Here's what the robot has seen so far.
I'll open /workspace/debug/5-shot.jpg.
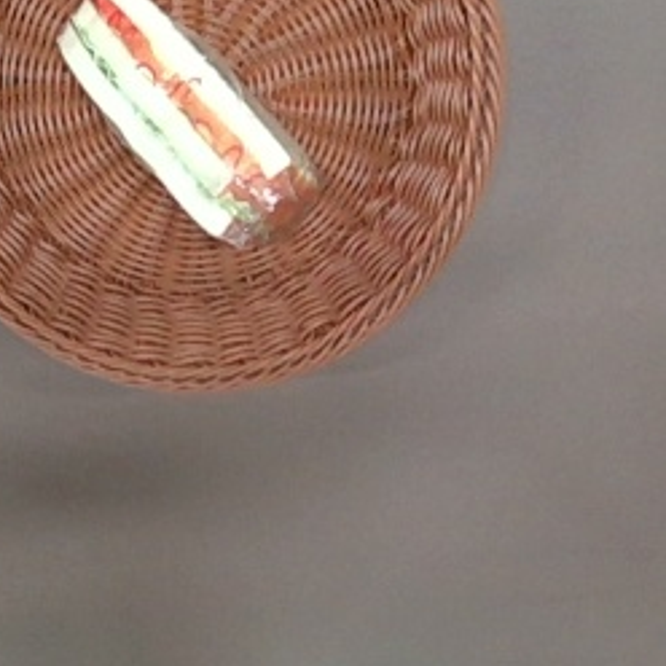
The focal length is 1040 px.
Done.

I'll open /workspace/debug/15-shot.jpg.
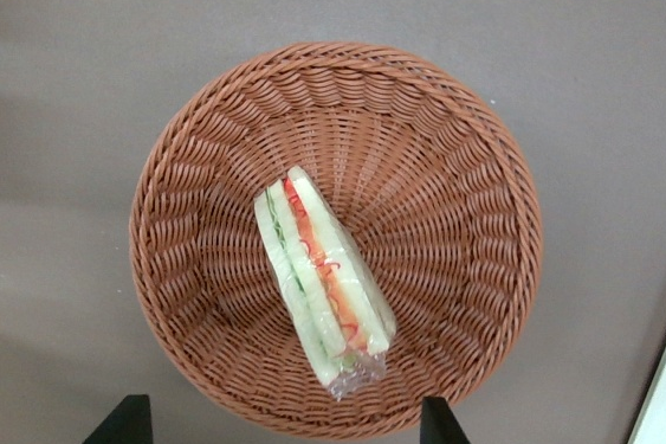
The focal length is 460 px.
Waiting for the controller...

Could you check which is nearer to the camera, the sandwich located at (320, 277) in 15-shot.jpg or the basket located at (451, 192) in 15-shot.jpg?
sandwich
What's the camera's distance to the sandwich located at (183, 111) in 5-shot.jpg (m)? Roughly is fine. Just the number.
0.45
